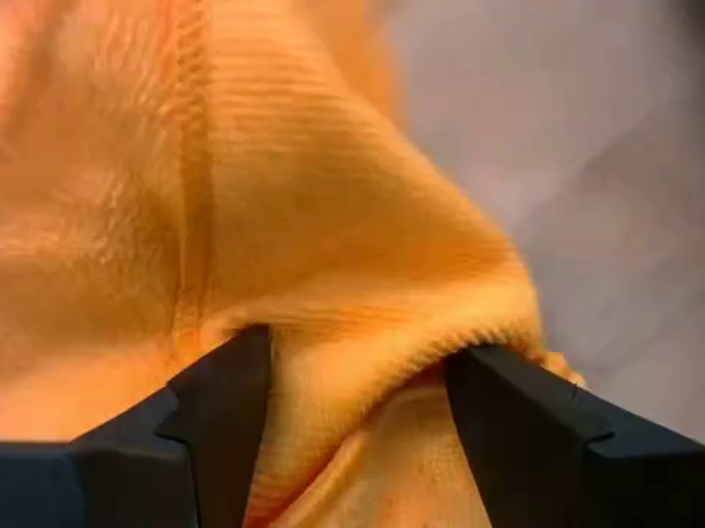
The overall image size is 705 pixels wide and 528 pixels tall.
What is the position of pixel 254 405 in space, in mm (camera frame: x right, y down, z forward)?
(-18, 26, 85)

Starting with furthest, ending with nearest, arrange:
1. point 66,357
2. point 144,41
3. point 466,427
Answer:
point 66,357
point 144,41
point 466,427

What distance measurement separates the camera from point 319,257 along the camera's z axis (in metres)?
0.12

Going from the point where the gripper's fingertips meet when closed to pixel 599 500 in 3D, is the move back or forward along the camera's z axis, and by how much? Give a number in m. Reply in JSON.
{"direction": "back", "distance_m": 0.051}

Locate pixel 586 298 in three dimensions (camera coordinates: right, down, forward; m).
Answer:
(0.088, 0.013, 0.184)

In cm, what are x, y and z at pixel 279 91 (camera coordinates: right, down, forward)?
(-1.7, -3.9, 10.7)

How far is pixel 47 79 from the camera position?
12.6 cm

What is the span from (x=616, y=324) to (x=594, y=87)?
88 mm

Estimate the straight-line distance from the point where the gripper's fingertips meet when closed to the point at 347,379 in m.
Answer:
0.01

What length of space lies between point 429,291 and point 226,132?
0.197ft

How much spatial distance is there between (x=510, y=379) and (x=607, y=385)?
0.13 meters

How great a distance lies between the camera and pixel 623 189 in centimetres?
18.2

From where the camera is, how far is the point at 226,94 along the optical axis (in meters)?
0.11

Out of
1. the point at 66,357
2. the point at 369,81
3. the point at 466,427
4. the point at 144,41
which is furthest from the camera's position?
the point at 369,81

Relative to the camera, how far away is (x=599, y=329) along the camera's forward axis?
7.30 inches

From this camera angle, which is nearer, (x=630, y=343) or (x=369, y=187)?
(x=369, y=187)

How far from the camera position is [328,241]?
116mm

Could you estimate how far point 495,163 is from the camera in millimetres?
178

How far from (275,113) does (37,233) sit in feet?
0.26

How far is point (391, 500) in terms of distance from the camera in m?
0.12

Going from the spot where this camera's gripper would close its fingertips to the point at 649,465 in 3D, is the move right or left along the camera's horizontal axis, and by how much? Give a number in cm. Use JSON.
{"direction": "right", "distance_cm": 2.9}

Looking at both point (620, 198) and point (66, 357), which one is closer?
point (66, 357)

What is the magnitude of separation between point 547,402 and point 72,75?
13.6cm

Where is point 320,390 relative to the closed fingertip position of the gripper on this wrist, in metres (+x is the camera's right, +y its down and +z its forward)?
(-0.009, 0.007, -0.009)

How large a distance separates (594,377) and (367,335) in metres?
0.12

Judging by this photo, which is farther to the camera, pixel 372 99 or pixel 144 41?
pixel 372 99

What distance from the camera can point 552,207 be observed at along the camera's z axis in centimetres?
18.1
